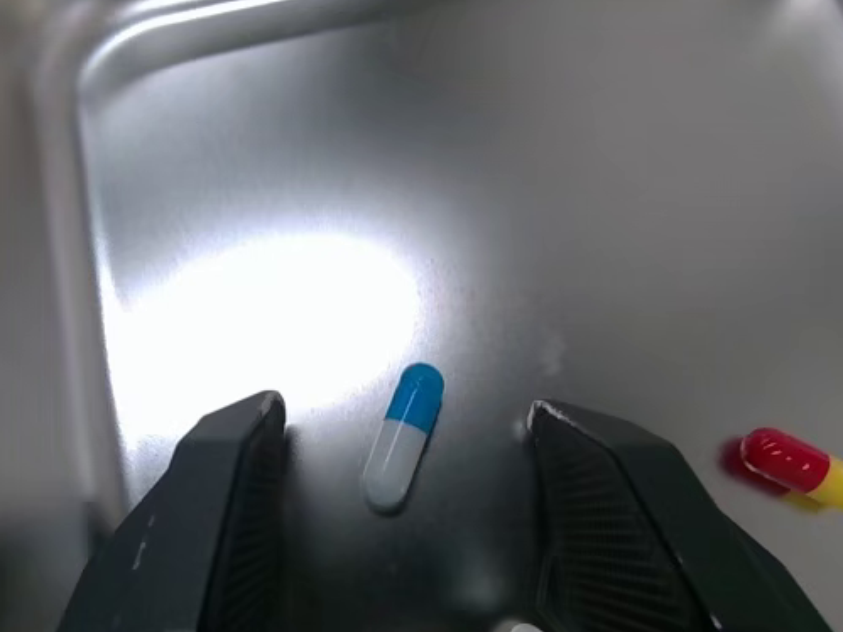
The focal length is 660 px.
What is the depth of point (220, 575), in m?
0.062
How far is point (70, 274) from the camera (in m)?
0.113
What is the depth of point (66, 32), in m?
0.126
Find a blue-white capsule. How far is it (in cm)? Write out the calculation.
Location: (416, 401)
Endpoints: (373, 509), (431, 366)
Span in pixels = sqrt((431 - 373)^2 + (509 - 366)^2) = 154 px
Actual span: about 2.5 cm
Depth = focal length * actual span / span in pixels = 660 * 2.5 / 154 = 10.7 cm
